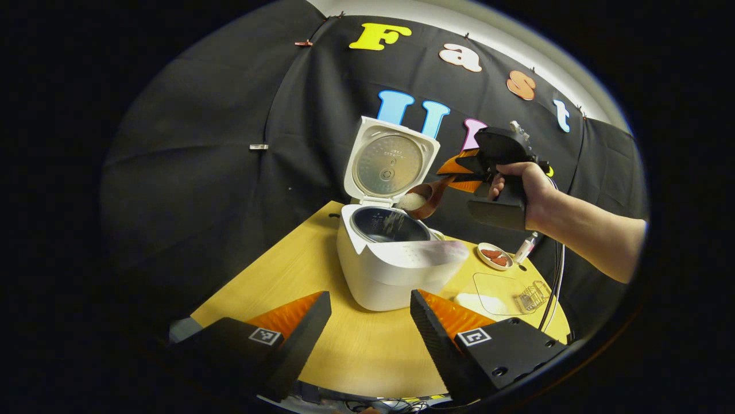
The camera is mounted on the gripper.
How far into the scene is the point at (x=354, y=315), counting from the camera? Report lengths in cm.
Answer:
32.4 centimeters.
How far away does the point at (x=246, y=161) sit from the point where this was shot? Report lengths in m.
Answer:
0.680 meters.
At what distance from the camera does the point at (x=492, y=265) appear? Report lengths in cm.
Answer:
61.1 centimeters.
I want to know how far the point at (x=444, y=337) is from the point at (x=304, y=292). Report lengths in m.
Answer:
0.356 meters.
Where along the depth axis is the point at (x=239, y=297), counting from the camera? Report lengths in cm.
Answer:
26.9 centimeters.
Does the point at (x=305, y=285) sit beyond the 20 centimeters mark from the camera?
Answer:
Yep.
